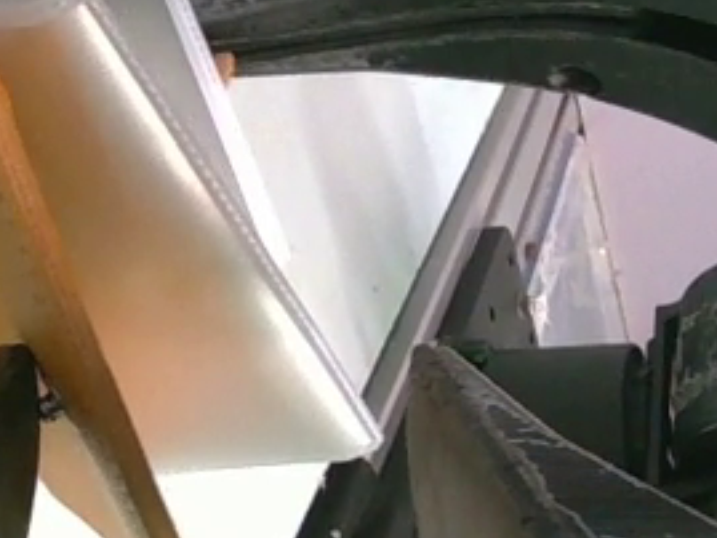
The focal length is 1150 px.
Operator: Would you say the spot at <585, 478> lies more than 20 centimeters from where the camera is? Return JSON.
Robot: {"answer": false}
